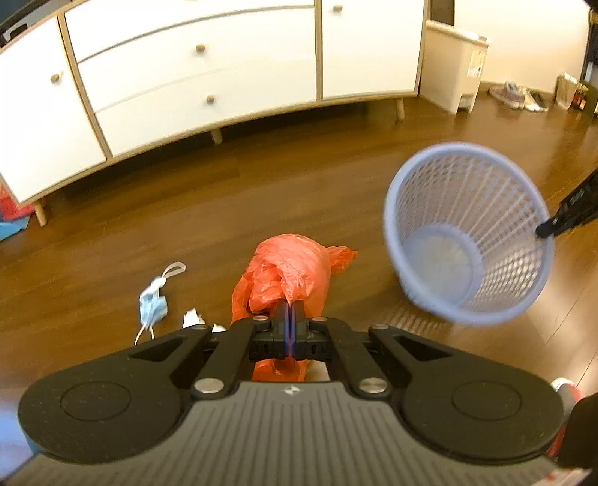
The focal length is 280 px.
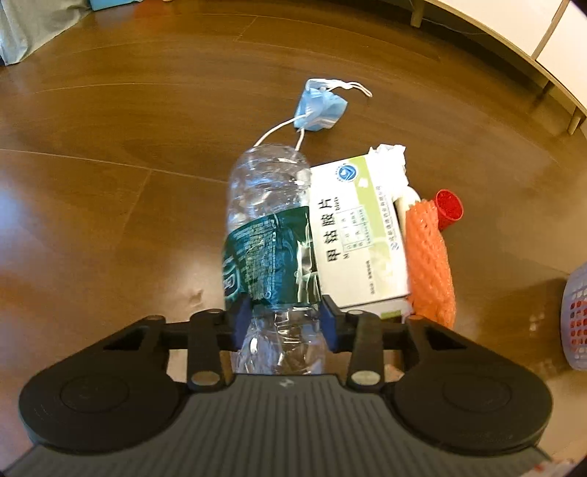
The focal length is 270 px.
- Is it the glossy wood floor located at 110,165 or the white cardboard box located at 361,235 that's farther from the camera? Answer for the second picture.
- the glossy wood floor
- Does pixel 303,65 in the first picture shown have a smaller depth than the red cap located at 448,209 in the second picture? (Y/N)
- N
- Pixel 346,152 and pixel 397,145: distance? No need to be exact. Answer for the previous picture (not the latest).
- 179 mm
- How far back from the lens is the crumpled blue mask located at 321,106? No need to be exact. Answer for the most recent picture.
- 222 mm
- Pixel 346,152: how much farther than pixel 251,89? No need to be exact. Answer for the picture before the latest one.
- 126 mm
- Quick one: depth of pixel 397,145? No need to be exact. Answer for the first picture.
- 795 mm
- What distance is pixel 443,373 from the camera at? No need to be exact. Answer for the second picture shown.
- 56 mm
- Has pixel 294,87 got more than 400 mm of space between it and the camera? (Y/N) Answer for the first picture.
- Y
